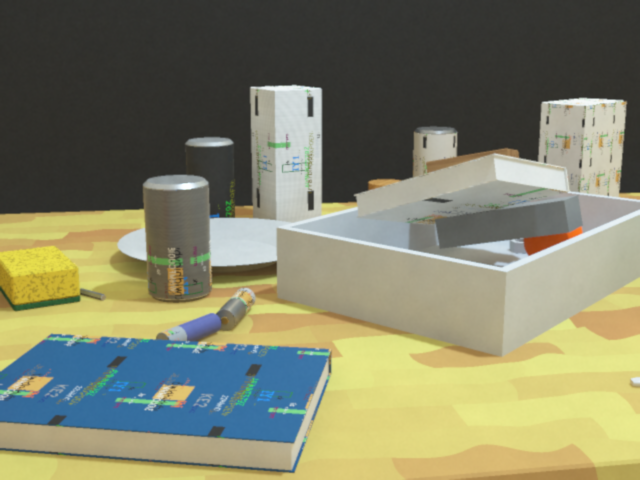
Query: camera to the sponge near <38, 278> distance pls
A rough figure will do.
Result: about 852 millimetres
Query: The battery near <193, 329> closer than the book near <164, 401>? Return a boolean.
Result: false
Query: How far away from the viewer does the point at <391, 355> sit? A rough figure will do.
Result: about 732 millimetres
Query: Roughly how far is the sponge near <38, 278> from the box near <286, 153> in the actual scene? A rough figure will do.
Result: about 411 millimetres
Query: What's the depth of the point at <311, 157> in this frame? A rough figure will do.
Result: about 1173 millimetres
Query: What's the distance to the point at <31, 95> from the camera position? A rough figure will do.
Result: about 1372 millimetres
